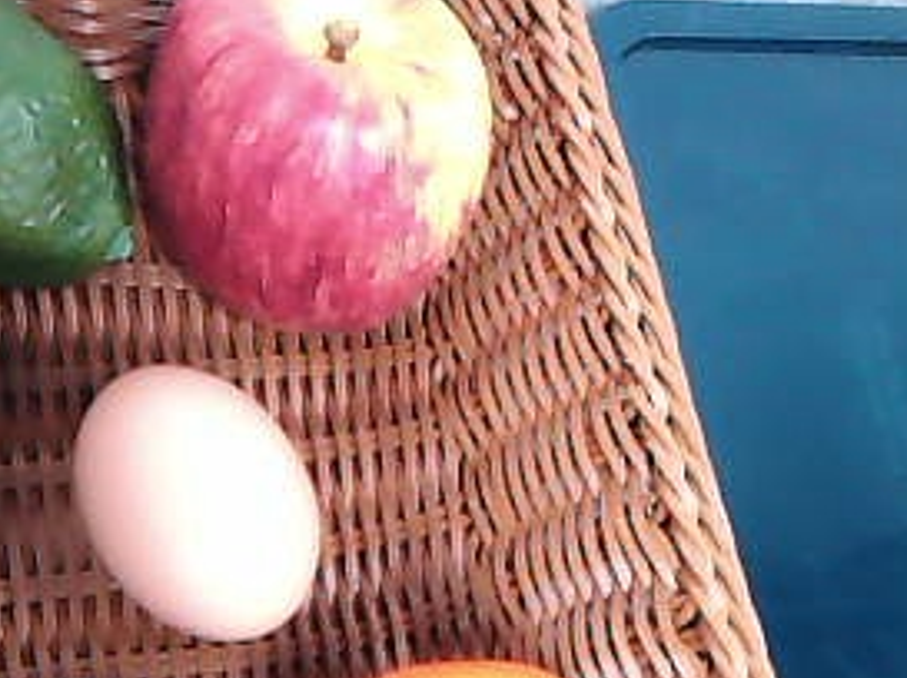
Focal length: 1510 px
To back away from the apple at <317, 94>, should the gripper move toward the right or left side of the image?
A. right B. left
A. right

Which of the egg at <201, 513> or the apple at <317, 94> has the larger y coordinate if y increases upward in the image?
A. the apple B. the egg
A. the apple

